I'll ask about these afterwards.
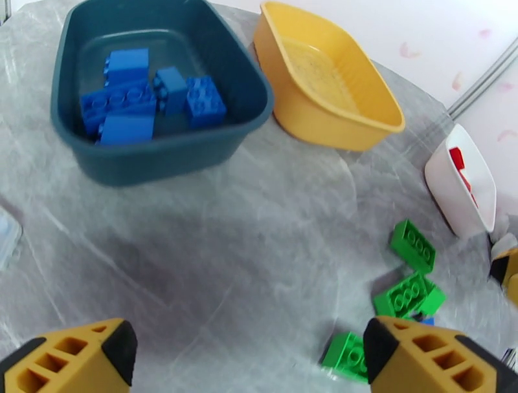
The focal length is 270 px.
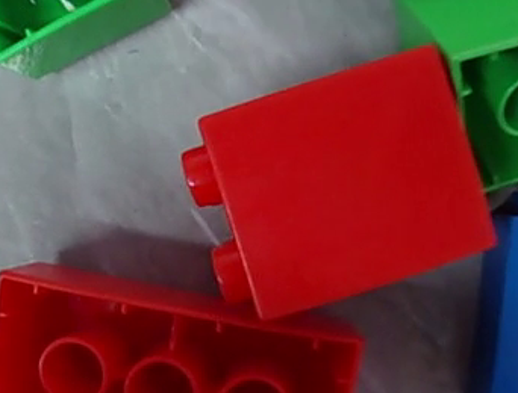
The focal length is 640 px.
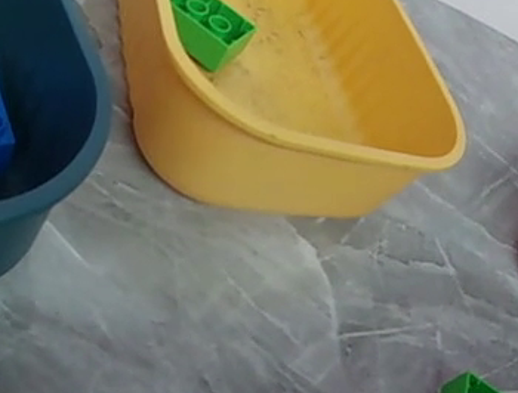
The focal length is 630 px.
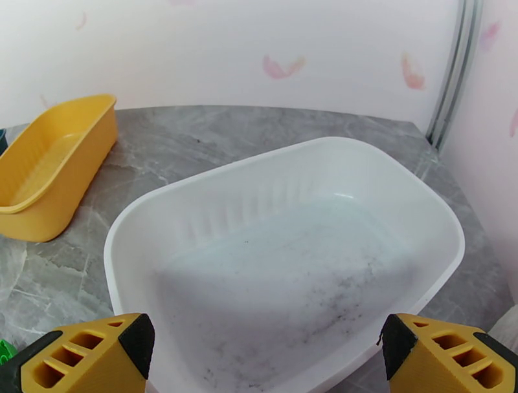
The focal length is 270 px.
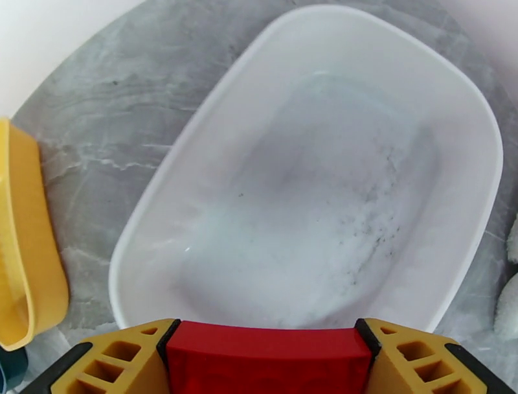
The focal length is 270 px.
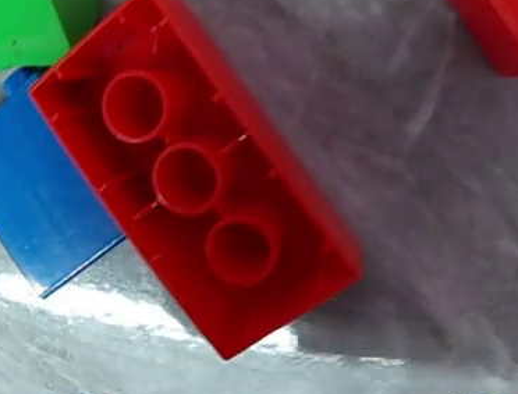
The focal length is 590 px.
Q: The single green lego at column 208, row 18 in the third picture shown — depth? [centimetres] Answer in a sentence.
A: That's 33.0 centimeters.
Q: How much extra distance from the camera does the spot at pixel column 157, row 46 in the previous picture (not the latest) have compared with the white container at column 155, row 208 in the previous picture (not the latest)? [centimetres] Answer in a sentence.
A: I'd say 8.6 centimeters.
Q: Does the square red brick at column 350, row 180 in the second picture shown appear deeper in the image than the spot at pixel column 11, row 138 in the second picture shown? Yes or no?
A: no
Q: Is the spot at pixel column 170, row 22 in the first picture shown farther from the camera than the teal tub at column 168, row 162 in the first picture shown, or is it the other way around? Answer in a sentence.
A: That would be the spot at pixel column 170, row 22 in the first picture shown.
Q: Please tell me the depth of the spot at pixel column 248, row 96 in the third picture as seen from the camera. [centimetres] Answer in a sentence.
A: It's about 33.2 centimeters away.
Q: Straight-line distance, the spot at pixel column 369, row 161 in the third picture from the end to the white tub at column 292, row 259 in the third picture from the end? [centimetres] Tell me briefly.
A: Close to 11.5 centimeters.
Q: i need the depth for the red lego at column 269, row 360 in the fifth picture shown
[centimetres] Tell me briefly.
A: Depth: 6.3 centimeters.
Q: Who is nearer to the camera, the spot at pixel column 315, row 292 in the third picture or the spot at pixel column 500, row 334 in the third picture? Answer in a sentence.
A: The spot at pixel column 315, row 292 in the third picture is nearer.
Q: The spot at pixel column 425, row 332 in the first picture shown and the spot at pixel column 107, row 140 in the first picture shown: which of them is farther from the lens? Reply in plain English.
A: the spot at pixel column 107, row 140 in the first picture shown
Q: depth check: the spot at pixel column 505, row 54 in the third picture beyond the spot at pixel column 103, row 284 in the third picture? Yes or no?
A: yes
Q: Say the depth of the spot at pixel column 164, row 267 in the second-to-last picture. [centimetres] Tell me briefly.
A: Estimated at 17.1 centimeters.
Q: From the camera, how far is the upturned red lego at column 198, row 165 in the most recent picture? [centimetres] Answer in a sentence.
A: I'd say 10.6 centimeters.
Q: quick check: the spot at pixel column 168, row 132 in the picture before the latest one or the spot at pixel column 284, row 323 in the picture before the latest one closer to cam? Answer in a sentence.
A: The spot at pixel column 284, row 323 in the picture before the latest one is in front.
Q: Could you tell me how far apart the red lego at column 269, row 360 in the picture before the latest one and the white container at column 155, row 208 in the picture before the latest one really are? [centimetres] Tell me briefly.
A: Around 10.2 centimeters.
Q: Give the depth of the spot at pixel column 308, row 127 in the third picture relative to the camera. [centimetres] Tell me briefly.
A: Estimated at 34.3 centimeters.
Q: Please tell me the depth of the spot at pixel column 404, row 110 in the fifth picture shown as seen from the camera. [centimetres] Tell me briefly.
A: 17.9 centimeters.
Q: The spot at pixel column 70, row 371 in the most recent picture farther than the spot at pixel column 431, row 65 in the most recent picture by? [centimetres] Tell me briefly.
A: Just about 3.0 centimeters.
